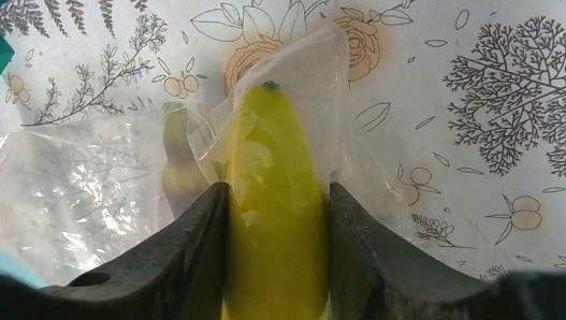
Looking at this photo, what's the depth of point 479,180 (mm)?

188 mm

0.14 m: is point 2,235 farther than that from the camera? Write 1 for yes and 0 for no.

1

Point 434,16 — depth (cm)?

17.2 cm

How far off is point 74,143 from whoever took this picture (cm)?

25.9 cm

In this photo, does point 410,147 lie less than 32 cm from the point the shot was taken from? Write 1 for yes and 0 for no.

1

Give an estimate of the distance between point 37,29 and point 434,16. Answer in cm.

20.1 cm

